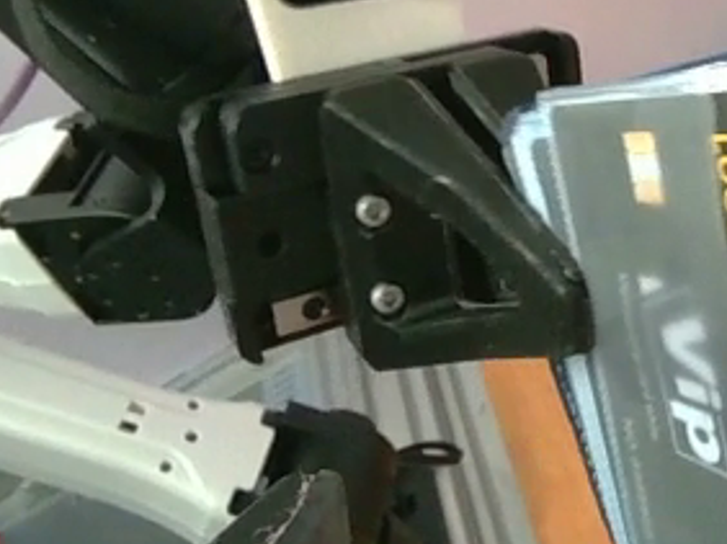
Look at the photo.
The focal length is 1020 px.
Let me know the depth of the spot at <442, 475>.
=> Approx. 66.2 cm
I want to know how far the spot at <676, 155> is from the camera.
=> Approx. 13.5 cm
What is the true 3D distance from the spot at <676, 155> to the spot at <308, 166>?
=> Approx. 11.2 cm
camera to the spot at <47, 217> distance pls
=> Approx. 36.4 cm
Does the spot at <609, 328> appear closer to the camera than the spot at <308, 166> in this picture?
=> Yes
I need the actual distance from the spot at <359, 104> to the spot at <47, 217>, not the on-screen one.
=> Approx. 18.1 cm
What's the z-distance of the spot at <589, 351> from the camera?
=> Approx. 17.9 cm
